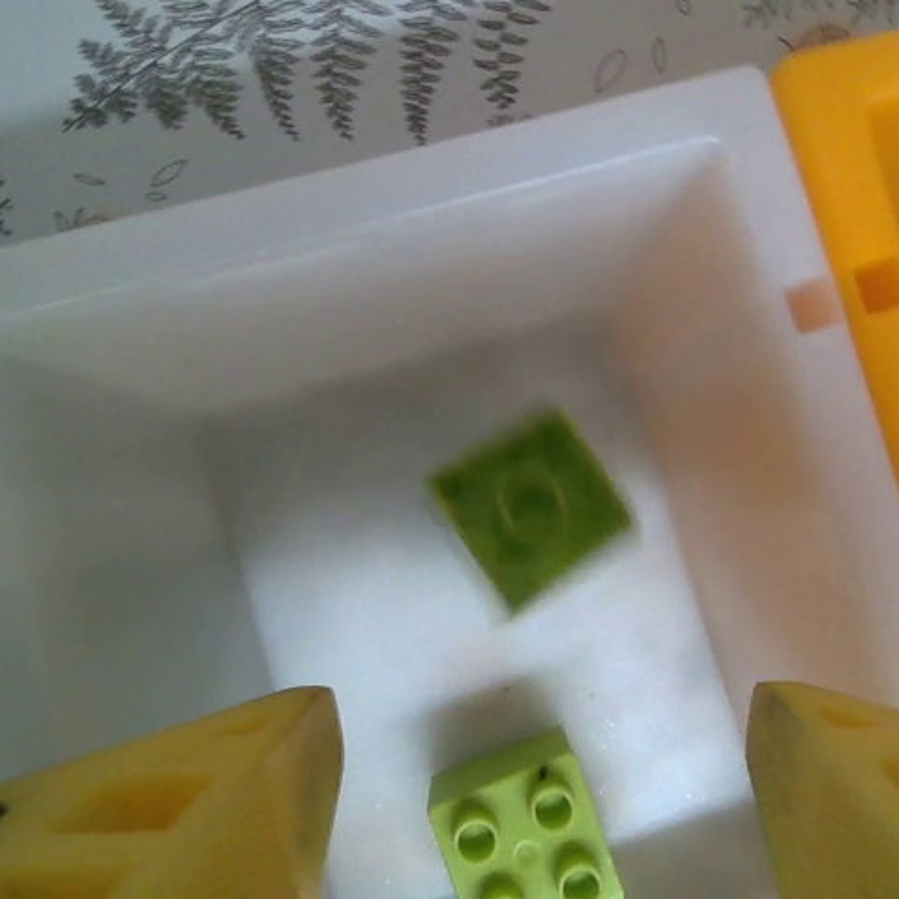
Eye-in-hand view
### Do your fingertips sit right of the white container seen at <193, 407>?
yep

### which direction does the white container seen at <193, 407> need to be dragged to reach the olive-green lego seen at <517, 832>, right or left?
right

